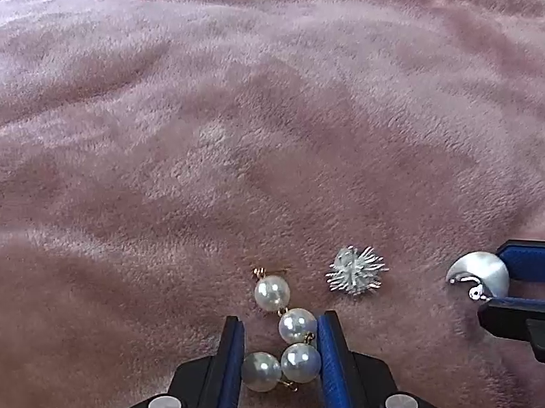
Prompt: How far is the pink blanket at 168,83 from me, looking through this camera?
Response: I'd estimate 20 cm.

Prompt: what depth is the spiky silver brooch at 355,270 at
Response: The depth is 14 cm.

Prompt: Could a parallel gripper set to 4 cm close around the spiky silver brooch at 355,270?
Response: yes

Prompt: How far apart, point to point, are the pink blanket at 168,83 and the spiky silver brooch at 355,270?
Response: 13 cm

